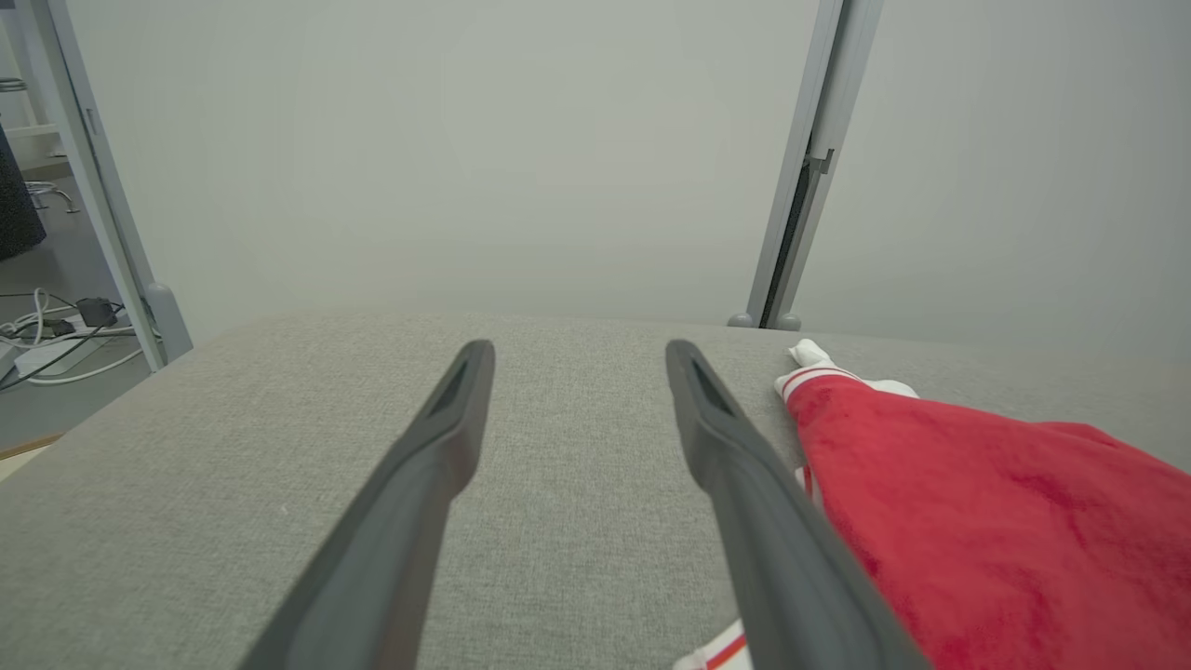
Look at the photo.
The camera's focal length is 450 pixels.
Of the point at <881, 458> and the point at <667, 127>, the point at <881, 458> is lower.
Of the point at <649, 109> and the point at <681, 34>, the point at <681, 34> is higher.
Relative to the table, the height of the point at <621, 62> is 22.6cm.
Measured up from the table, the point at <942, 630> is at 2.7cm.
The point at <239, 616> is 0.0cm above the table.
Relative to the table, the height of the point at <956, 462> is 3.6cm.
